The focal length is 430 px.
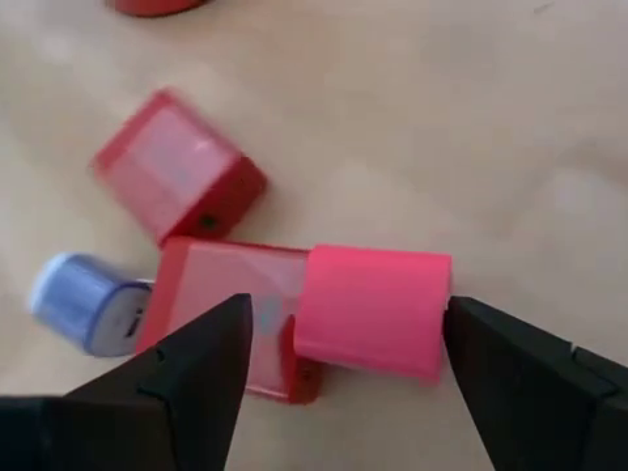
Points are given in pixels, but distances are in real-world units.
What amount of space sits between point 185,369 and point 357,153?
114 millimetres

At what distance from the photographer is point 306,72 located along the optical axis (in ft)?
0.60

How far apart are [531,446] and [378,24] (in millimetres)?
164

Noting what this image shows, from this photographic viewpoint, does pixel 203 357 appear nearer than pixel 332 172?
Yes

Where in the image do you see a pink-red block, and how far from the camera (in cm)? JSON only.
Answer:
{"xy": [372, 314], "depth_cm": 10.4}

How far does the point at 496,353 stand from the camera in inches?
3.16

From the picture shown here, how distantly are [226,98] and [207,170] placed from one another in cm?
6.1

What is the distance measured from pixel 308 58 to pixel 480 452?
16.1 centimetres

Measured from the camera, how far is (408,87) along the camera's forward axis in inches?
6.36

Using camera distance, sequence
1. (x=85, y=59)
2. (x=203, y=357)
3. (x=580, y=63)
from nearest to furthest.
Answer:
(x=203, y=357), (x=580, y=63), (x=85, y=59)

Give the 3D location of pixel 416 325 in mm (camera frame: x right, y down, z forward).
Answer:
(24, 21, 100)

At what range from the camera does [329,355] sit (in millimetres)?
106

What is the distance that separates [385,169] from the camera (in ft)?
0.50

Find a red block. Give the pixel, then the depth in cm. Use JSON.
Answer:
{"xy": [267, 291], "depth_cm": 12.2}

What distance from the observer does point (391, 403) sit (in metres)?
0.12

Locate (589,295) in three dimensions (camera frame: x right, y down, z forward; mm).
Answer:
(76, 17, 117)

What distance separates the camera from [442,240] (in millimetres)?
137

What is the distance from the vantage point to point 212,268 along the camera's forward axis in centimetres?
13.1

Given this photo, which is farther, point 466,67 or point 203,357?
point 466,67
